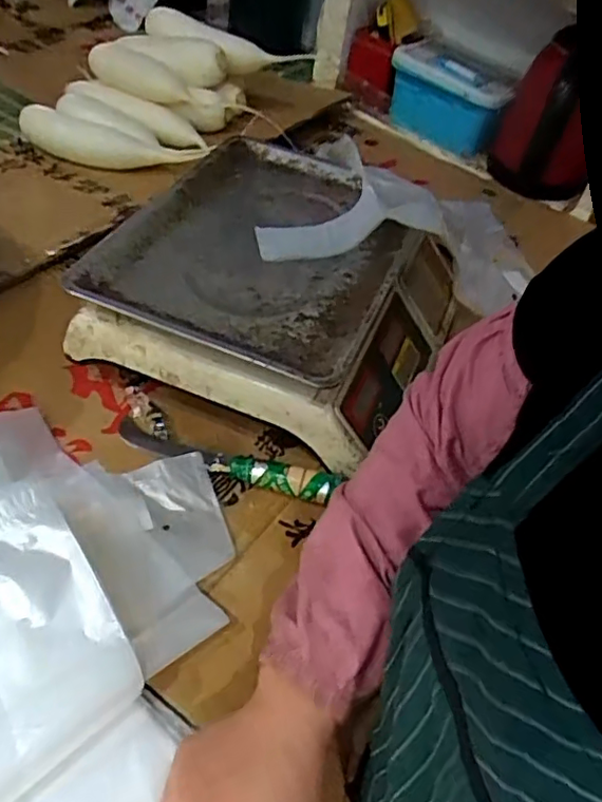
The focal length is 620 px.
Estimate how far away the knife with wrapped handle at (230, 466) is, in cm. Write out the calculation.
Edges: (120, 432), (334, 491)
Real size ≈ 19.0 cm
Size in the image = sqrt((334 - 120)^2 + (491 - 432)^2) = 222 px
Depth = focal length * real size / size in the image = 620 * 19.0 / 222 = 53.1 cm
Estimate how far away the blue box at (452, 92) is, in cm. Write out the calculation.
Edges: (392, 58), (502, 113)
Real size ≈ 20.4 cm
Size in the image = sqrt((502 - 392)^2 + (113 - 58)^2) = 123 px
Depth = focal length * real size / size in the image = 620 * 20.4 / 123 = 102.8 cm
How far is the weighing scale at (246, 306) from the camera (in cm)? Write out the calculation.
Edges: (112, 232), (425, 366)
Real size ≈ 34.3 cm
Size in the image = sqrt((425 - 112)^2 + (366 - 232)^2) = 340 px
Depth = focal length * real size / size in the image = 620 * 34.3 / 340 = 62.5 cm
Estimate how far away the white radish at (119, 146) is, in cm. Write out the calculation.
Edges: (19, 113), (200, 159)
Real size ≈ 24.8 cm
Size in the image = sqrt((200 - 19)^2 + (159 - 113)^2) = 187 px
Depth = focal length * real size / size in the image = 620 * 24.8 / 187 = 82.2 cm
